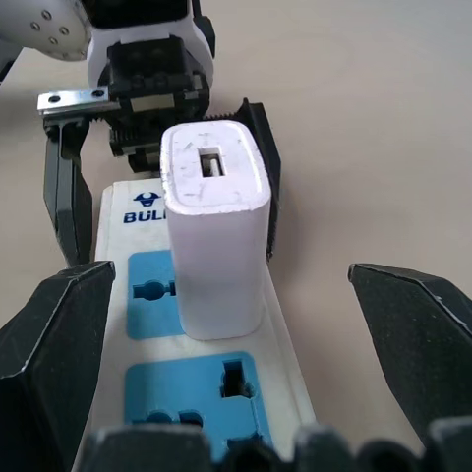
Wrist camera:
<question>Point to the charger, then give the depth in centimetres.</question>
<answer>(214, 230), 9.0 centimetres</answer>
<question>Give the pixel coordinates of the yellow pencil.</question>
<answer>not visible</answer>
